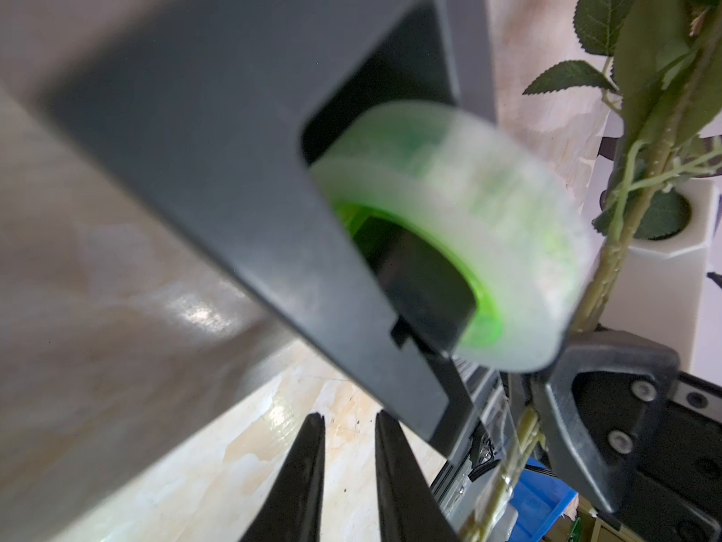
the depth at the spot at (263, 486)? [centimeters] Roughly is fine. around 12 cm
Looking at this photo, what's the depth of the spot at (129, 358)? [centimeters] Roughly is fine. around 7 cm
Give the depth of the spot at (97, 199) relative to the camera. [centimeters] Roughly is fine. around 6 cm
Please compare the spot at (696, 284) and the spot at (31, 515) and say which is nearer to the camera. the spot at (31, 515)
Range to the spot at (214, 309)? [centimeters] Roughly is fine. around 8 cm
